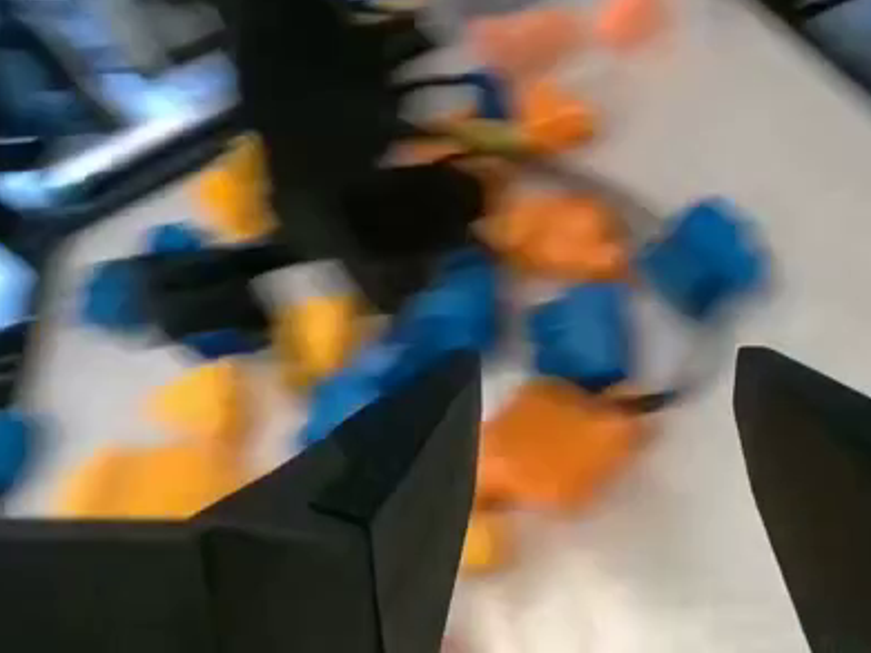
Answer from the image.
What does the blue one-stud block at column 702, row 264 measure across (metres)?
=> roughly 0.066 metres
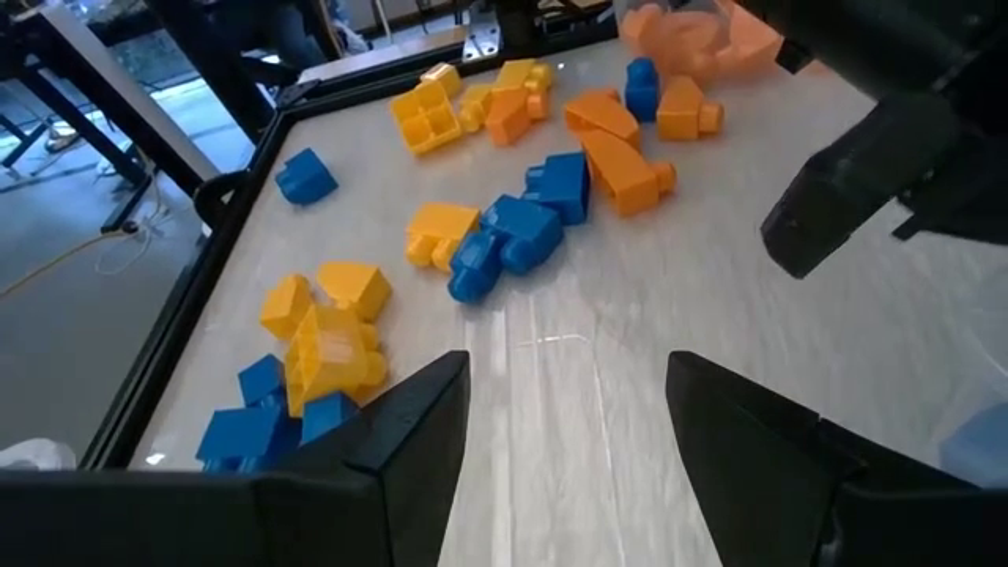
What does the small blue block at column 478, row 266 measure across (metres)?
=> roughly 0.043 metres
